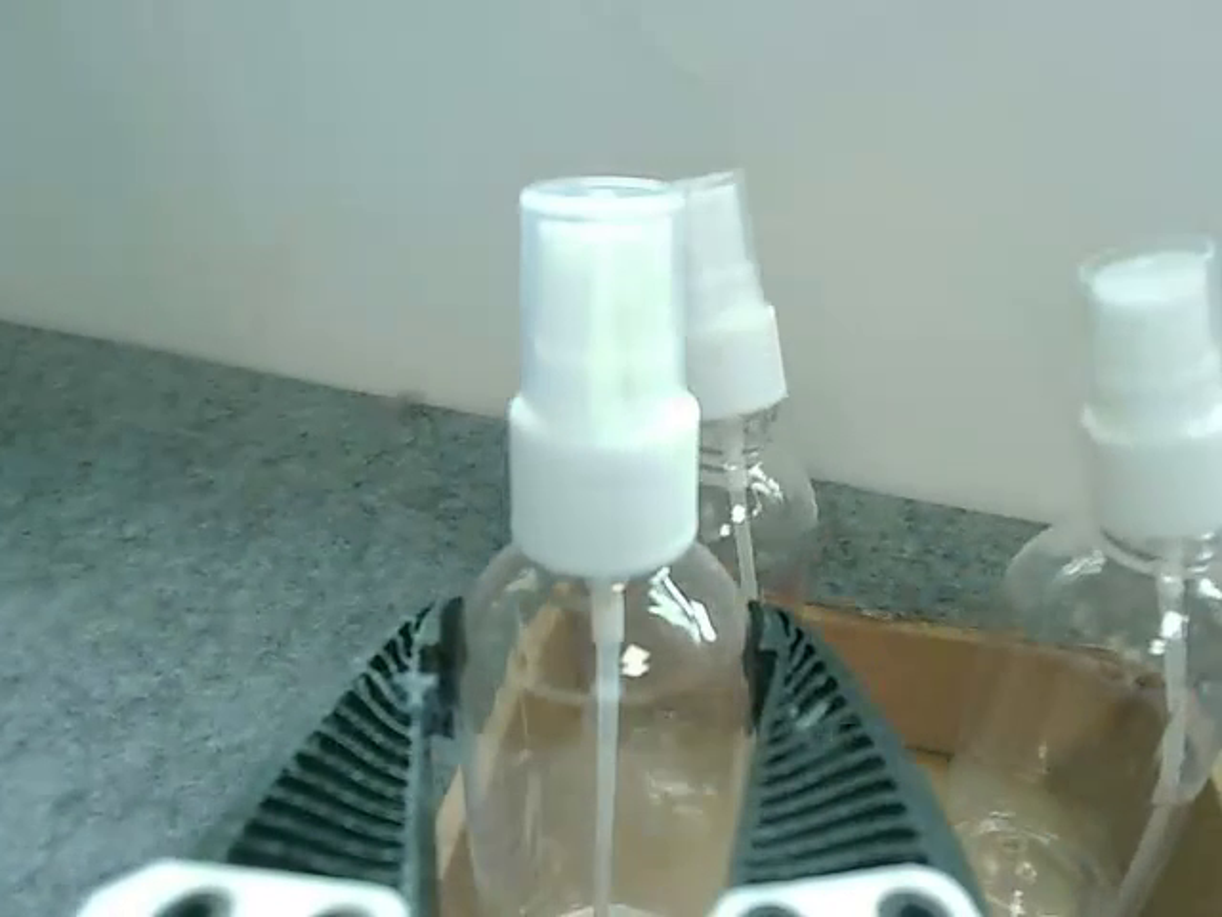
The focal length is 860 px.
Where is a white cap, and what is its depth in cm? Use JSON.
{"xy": [736, 367], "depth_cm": 15.3}
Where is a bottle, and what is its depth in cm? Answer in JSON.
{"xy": [604, 698], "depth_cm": 10.9}
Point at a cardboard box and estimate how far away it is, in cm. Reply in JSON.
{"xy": [919, 669], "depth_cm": 21.5}
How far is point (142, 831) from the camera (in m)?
0.203
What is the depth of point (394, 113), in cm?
32.9
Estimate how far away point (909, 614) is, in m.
0.275
